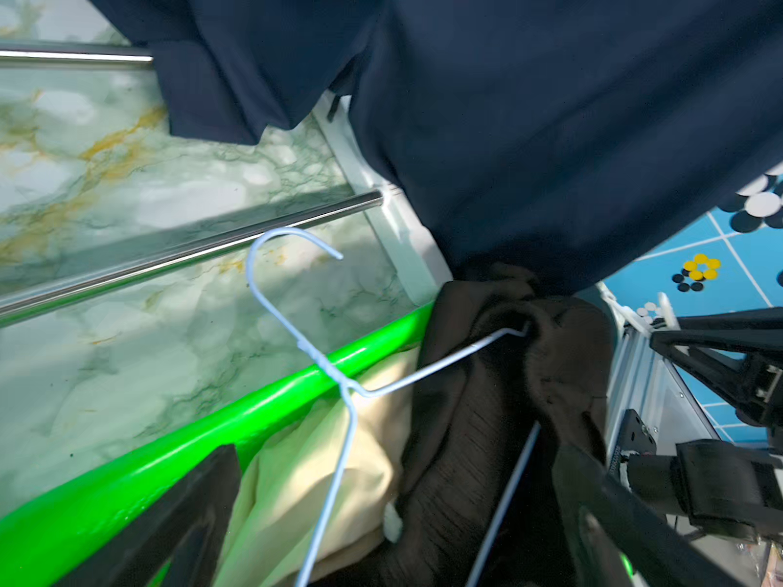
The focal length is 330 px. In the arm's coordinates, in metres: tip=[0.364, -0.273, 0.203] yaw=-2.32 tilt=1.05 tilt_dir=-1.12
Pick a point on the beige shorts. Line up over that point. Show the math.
Beige shorts: pixel (311, 472)
Where the gripper would land: (262, 458)
Offset right in the picture ≈ 0.017 m
Offset up in the picture ≈ -0.007 m
Picture right, in the arm's axes = (cos(yaw), sin(yaw)) = (cos(-2.32), sin(-2.32)) = (-0.681, -0.732)
Picture up, in the arm's axes = (-sin(yaw), cos(yaw)) = (0.732, -0.681)
Move = offset right × picture right + offset up × picture up = 0.017 × (-0.681, -0.732) + (-0.007) × (0.732, -0.681) = (-0.017, -0.008) m
Goal = tip + move = (0.364, -0.273) + (-0.017, -0.008) = (0.347, -0.281) m
Distance to move = √((-0.017)² + (-0.008)²) = 0.019 m
Lined up already (within 0.02 m)? 0.019 < 0.02, so yes
